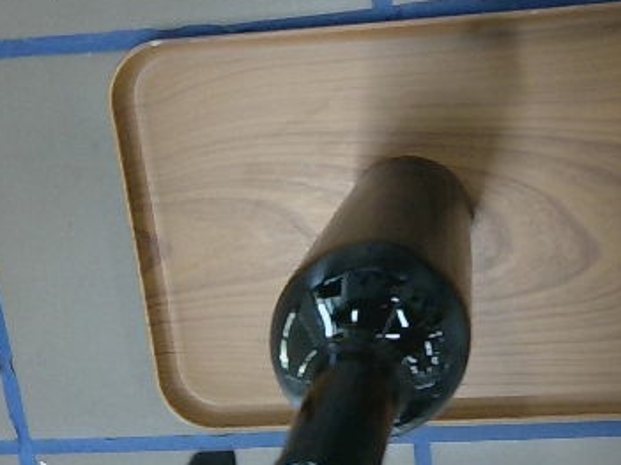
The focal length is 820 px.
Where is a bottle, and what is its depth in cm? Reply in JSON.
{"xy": [368, 338], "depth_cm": 26.2}
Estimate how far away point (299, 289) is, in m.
0.28
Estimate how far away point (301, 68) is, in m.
0.44
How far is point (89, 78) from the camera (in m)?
0.45
